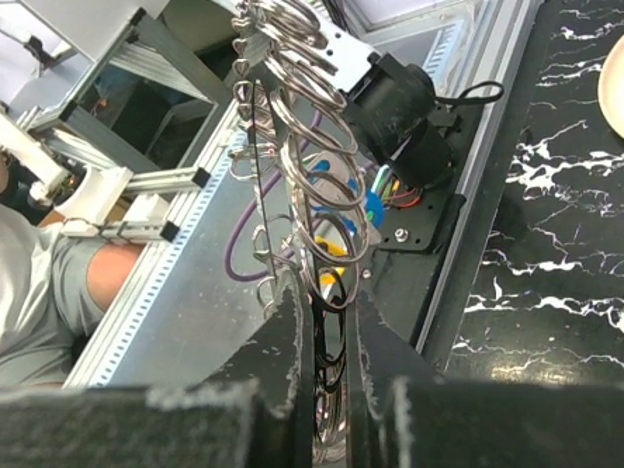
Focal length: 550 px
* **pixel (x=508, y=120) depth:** 56.9 centimetres.
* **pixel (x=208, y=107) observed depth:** 274.7 centimetres.
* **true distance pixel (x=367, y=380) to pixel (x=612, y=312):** 38.6 centimetres.
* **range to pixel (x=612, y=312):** 39.6 centimetres.
